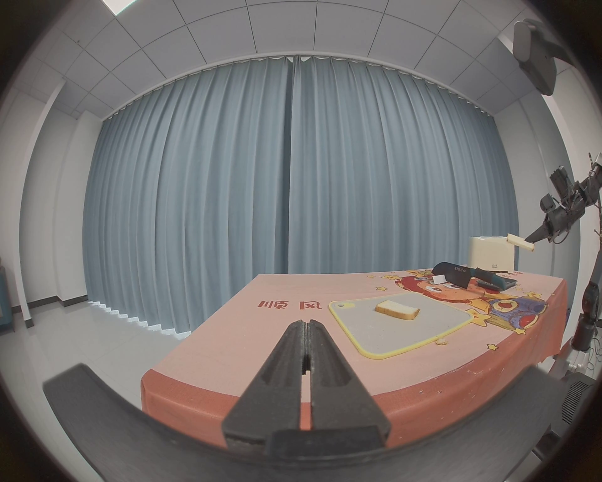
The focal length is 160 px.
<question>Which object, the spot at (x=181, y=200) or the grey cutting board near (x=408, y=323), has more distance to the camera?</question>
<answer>spot at (x=181, y=200)</answer>
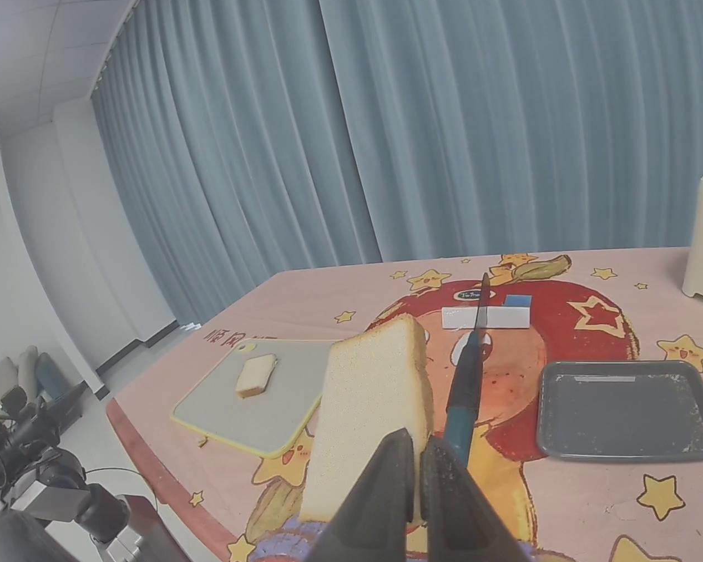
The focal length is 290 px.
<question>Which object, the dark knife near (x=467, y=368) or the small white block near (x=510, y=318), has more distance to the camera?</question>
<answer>small white block</answer>
